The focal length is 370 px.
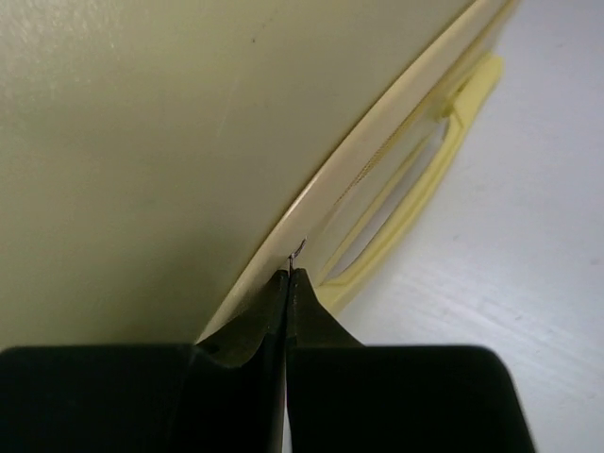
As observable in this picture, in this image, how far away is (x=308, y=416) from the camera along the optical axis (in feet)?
0.098

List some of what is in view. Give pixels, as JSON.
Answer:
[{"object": "yellow handle", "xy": [444, 151]}]

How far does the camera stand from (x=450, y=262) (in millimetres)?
250

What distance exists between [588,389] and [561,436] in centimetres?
3.2

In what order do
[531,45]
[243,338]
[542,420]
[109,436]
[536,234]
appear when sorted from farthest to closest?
[531,45], [536,234], [542,420], [243,338], [109,436]

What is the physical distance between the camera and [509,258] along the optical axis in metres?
0.246

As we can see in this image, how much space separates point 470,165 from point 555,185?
0.058 m

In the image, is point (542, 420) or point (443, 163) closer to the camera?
point (542, 420)

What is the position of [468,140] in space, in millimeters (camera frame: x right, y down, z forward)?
(126, -68, 283)

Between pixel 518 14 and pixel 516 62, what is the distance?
56 mm

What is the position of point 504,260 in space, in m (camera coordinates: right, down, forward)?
(0.133, 0.021, 0.246)

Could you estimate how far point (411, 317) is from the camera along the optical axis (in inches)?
9.45

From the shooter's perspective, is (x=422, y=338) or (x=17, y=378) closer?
(x=17, y=378)

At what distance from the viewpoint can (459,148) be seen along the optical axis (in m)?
0.281

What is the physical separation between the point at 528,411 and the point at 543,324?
0.171 feet

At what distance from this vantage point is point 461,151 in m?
0.280

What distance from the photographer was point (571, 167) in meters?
0.264

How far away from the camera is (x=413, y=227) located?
263mm
